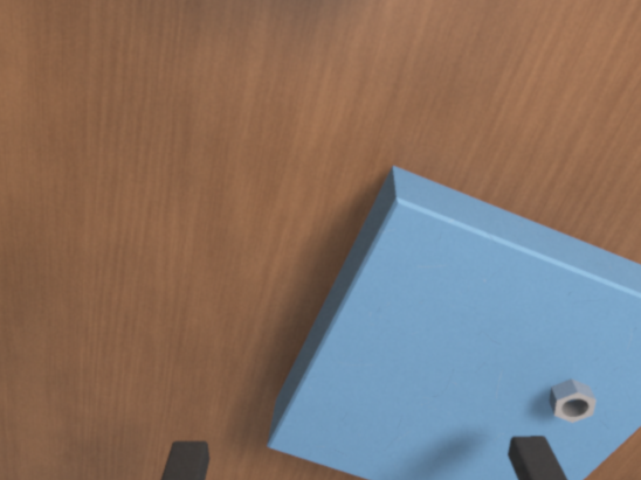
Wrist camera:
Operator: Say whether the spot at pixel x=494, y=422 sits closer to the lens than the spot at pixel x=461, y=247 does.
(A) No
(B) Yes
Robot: (A) No
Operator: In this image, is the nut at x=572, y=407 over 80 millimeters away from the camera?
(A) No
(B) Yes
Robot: (B) Yes
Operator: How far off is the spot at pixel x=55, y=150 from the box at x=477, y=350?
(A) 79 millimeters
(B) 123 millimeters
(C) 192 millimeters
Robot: (B) 123 millimeters
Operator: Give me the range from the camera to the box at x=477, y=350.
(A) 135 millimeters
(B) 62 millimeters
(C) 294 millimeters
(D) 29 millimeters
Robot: (A) 135 millimeters
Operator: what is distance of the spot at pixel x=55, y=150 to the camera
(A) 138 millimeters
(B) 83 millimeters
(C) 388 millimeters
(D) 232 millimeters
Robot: (A) 138 millimeters
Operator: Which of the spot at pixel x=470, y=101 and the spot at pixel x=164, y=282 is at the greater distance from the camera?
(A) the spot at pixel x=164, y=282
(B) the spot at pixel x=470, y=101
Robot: (A) the spot at pixel x=164, y=282
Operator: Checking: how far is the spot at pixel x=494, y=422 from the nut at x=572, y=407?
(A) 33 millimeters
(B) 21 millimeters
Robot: (B) 21 millimeters
